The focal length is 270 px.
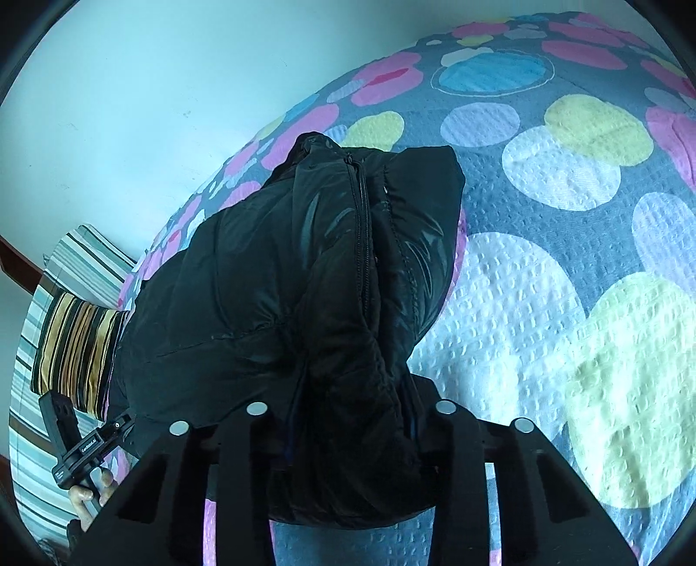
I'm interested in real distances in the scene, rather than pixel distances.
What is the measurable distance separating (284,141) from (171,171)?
508 millimetres

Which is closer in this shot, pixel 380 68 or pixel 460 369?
pixel 460 369

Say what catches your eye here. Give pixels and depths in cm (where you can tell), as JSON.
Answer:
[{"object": "striped pillow", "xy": [74, 348]}, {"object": "bedspread", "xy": [564, 261], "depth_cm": 10.0}]

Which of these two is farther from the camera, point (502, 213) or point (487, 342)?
point (502, 213)

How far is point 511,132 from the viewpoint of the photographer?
15.1 centimetres

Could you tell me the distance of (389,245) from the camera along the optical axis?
11.0cm

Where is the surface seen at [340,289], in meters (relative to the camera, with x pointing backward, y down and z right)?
(-0.103, 0.000, -0.005)

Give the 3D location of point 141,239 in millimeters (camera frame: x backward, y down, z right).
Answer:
(-843, -212, -885)

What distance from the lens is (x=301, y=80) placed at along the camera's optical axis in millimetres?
461

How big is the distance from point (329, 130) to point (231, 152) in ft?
1.48

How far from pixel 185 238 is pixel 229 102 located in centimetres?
35.0

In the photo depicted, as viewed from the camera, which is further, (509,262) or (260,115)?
(260,115)

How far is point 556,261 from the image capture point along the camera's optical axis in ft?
0.34

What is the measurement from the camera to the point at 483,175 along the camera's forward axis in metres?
0.15

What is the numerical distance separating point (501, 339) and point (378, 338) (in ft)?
0.19

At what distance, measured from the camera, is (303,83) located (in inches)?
18.42

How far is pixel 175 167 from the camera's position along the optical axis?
2.012 feet

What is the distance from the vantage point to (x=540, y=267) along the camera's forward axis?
0.350 feet
